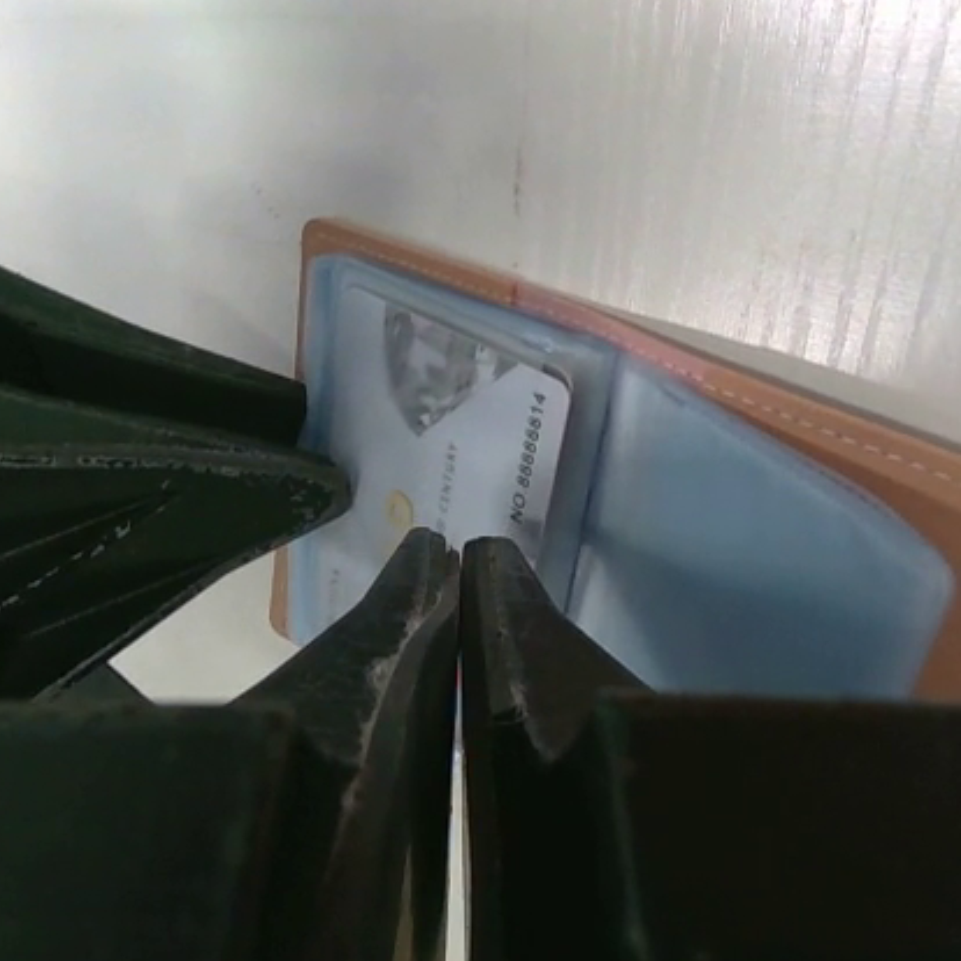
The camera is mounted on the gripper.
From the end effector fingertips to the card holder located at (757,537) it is 0.05 m.
